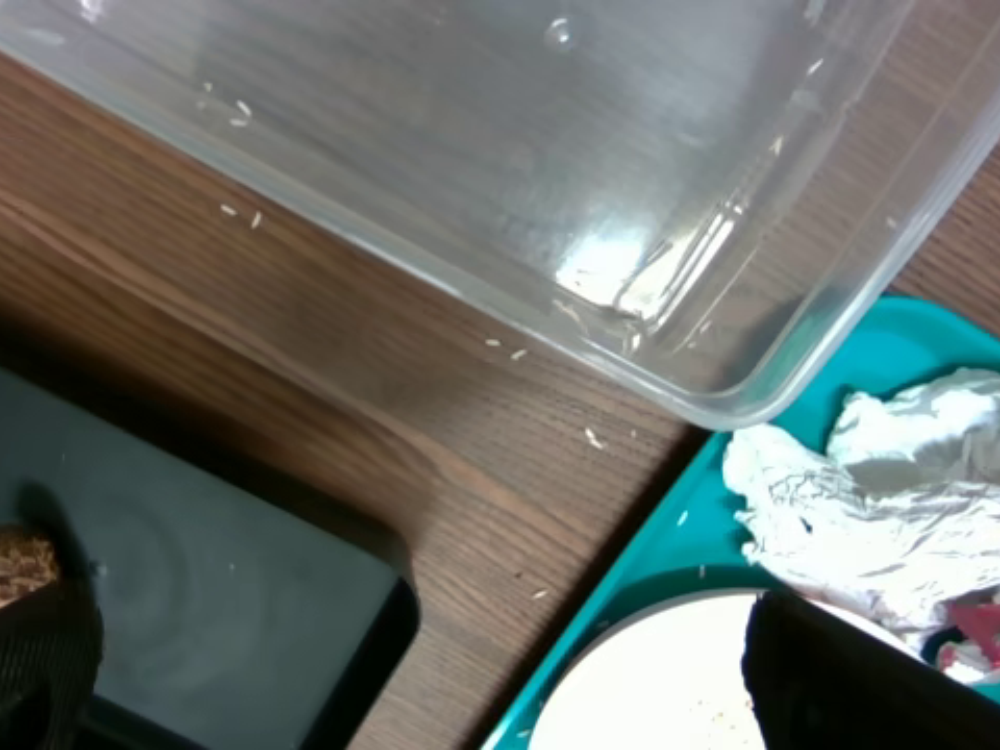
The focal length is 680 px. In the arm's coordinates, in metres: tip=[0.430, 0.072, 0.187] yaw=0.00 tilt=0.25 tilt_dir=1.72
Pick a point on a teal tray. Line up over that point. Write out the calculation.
Teal tray: at (911, 342)
Where the gripper would land: (441, 360)
Error right in the picture ≈ 0.187 m
Error up in the picture ≈ 0.013 m
Picture right, in the arm's axes = (cos(yaw), sin(yaw)) = (cos(0.00), sin(0.00)) = (1.000, 0.000)
Picture up, in the arm's axes = (-sin(yaw), cos(yaw)) = (0.000, 1.000)
Move = error right × picture right + error up × picture up = 0.187 × (1.000, 0.000) + 0.013 × (0.000, 1.000) = (0.187, 0.013) m
Target = tip + move = (0.430, 0.072) + (0.187, 0.013) = (0.617, 0.085) m
Distance to move = √(0.187² + 0.013²) = 0.187 m
Lined up before moving (within 0.02 m)? 0.187 ≥ 0.02, so no
